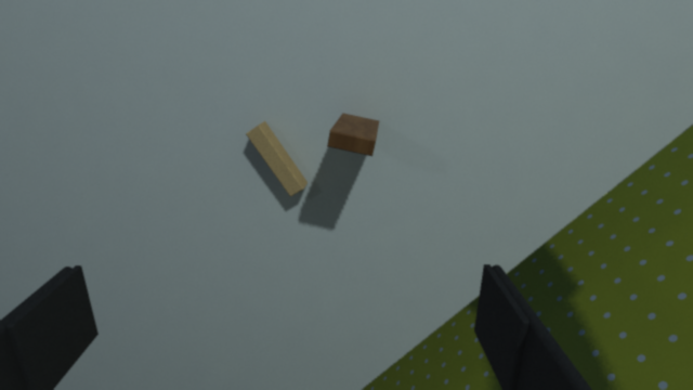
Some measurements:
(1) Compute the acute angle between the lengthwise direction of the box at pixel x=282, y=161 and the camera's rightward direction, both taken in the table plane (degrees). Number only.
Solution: 57
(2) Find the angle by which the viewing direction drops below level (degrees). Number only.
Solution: 69
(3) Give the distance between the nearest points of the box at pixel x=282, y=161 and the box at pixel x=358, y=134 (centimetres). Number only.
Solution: 5
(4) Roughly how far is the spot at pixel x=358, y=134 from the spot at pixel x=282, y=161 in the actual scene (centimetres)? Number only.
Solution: 8
